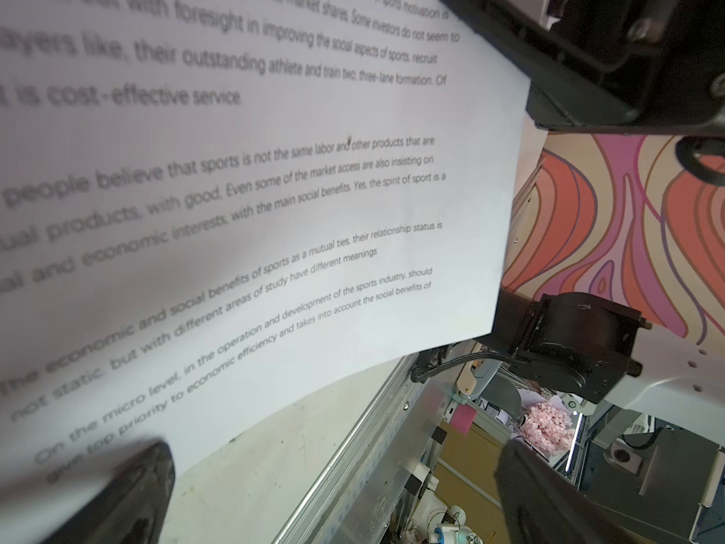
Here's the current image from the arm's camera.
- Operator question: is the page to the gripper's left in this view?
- Yes
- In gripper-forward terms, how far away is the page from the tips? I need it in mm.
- 11 mm
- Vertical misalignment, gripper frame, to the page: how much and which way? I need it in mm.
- Up: 68 mm
